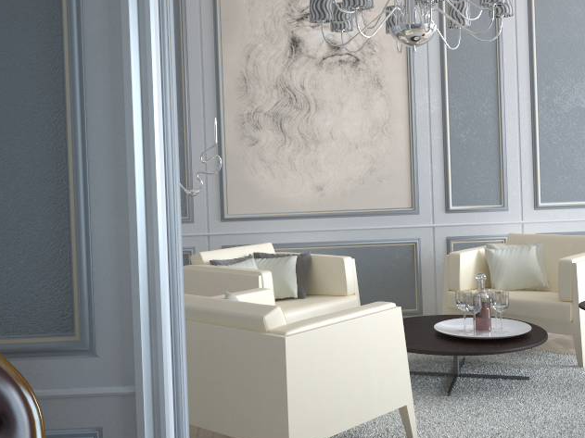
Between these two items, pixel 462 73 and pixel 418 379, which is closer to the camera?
pixel 418 379

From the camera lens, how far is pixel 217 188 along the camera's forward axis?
5322 mm

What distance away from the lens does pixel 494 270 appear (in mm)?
4803

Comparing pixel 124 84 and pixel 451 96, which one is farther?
pixel 451 96

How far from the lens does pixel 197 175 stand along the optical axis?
4805 mm

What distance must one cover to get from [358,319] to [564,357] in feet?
6.31

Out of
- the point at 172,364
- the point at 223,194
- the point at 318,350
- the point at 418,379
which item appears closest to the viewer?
the point at 172,364

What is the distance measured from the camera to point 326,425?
2869 millimetres

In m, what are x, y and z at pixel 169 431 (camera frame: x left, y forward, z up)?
(0.26, 1.74, -0.44)

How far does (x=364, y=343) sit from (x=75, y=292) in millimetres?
1555

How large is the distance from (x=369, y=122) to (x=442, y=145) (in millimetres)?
504

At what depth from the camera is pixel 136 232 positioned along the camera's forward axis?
168cm

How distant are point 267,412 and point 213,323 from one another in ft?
1.30

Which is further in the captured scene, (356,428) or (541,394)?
(541,394)

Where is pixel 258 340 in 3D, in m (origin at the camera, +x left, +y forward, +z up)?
(0.12, 2.82, -0.41)

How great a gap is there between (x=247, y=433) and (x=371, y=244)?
266 centimetres

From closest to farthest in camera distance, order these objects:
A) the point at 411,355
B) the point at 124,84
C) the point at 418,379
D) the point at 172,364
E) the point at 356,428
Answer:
1. the point at 124,84
2. the point at 172,364
3. the point at 356,428
4. the point at 418,379
5. the point at 411,355

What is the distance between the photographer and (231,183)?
5324 mm

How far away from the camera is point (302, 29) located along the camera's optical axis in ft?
17.3

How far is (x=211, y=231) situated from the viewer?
17.5 ft

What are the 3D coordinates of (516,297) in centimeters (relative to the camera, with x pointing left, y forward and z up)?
(-122, 450, -43)

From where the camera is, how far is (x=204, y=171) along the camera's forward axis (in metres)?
4.80

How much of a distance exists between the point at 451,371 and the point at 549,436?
103cm
